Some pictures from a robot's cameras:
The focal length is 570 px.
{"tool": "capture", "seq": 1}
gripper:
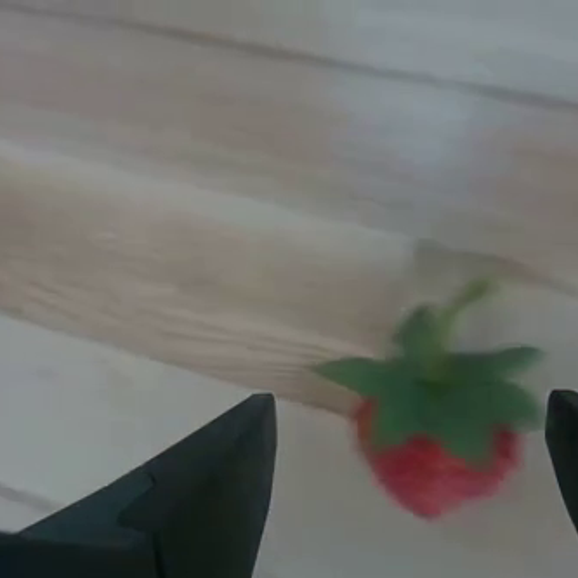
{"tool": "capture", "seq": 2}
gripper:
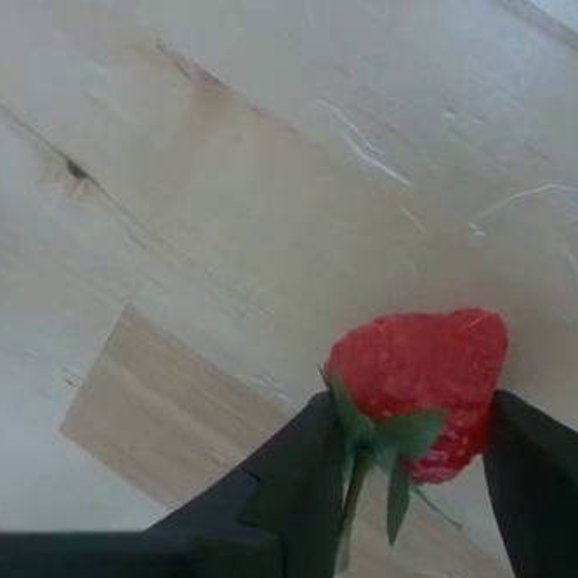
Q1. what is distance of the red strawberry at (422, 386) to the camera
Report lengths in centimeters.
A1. 9.4

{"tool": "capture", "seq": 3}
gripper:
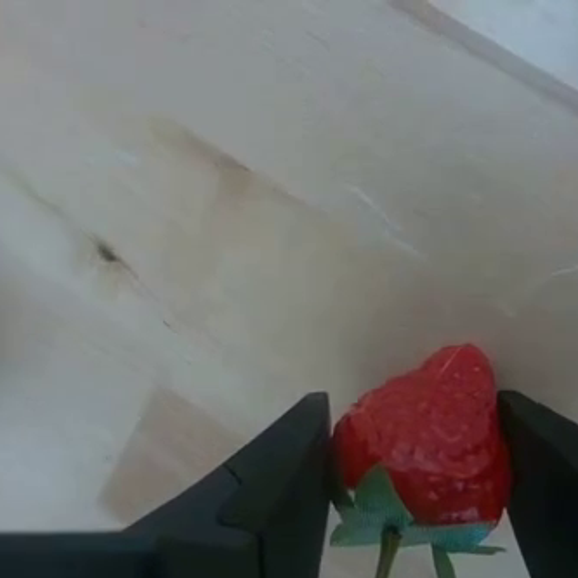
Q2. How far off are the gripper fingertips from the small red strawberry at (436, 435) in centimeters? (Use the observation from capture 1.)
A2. 1.2

